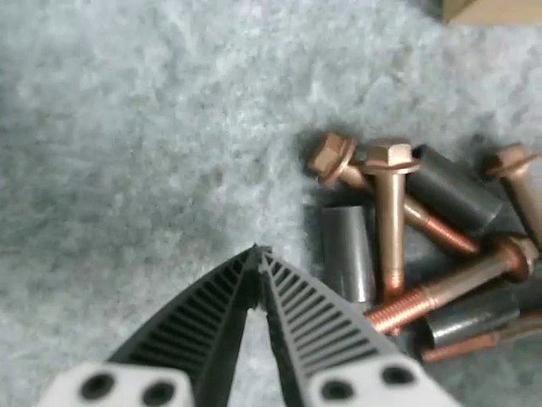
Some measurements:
The bolts at <389, 211> and the point at <250, 353> sit about 0.073m from each other.
The point at <522, 314> and the point at <280, 93> sit about 0.125m from each other.
The point at <144, 33> and the point at <525, 58> sit about 0.142m from each other.
